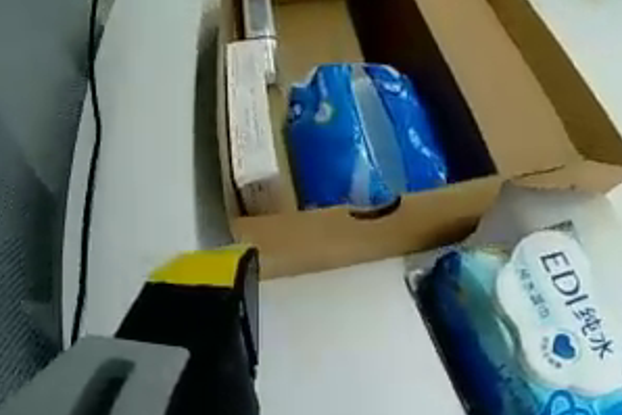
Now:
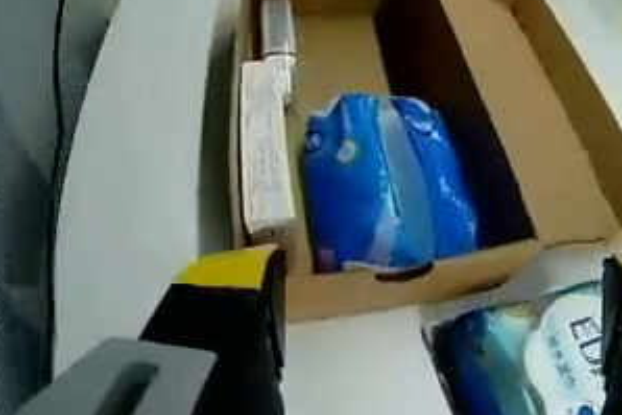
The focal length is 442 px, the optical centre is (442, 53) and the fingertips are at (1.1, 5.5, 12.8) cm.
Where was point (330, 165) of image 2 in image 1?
[310, 127]
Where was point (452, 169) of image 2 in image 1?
[420, 122]
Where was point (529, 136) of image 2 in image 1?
[493, 92]
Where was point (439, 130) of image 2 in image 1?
[408, 90]
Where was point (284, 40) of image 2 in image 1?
[265, 26]
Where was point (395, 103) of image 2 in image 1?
[367, 69]
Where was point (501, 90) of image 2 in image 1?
[466, 54]
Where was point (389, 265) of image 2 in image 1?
[364, 206]
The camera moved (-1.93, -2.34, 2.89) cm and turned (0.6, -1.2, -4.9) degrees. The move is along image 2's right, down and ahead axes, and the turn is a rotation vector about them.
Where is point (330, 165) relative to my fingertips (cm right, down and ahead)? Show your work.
Same point in image 1: (310, 127)
Lens distortion: small
Without the rotation = (310, 127) rotated by (-0.6, 1.2, 4.9) degrees = (314, 120)
Shift in y = 120 - 165 = -45 px
Pixels from centre = 120 - 53 = 67 px
Depth = (focal length * move down - pixels from centre * move ahead) / shift = (442 * (-2.34) - 67 * 2.89) / (-45) = (-1034.28 - 193.63) / (-45) = -1227.91 / (-45) = 27.3 cm
Right of the camera: about -7.3 cm
Down from the camera: about 7.3 cm
Offset = (right, down, depth) - fingertips = (-7.3, 7.3, 27.3) - (1.1, 5.5, 12.8) = (-8.4, 1.8, 14.5) cm
Between the fingers? no
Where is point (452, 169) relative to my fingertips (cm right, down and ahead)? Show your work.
Same point in image 1: (420, 122)
Lens distortion: small
Without the rotation = (420, 122) rotated by (-0.6, 1.2, 4.9) degrees = (423, 125)
Shift in y = 125 - 169 = -44 px
Pixels from centre = 125 - 53 = 72 px
Depth = (focal length * move down - pixels from centre * move ahead) / shift = (442 * (-2.34) - 72 * 2.89) / (-44) = (-1034.28 - 208.08) / (-44) = -1242.36 / (-44) = 28.2 cm
Right of the camera: about 0.6 cm
Down from the camera: about 7.6 cm
Offset = (right, down, depth) - fingertips = (0.6, 7.6, 28.2) - (1.1, 5.5, 12.8) = (-0.5, 2.1, 15.4) cm
Between the fingers? no
